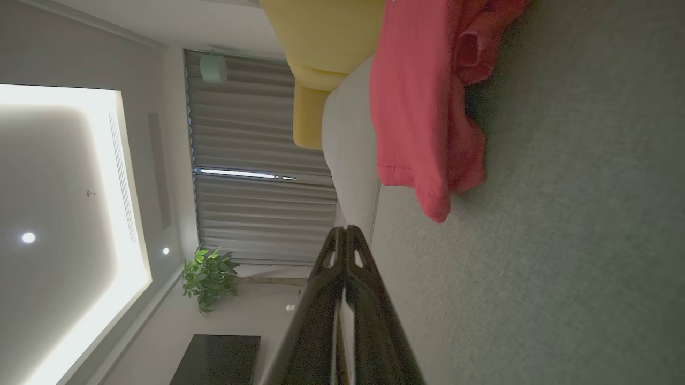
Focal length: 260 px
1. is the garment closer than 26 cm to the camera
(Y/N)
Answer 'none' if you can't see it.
Y
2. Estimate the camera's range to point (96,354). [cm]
around 240.7 cm
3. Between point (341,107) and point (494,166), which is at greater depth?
point (341,107)
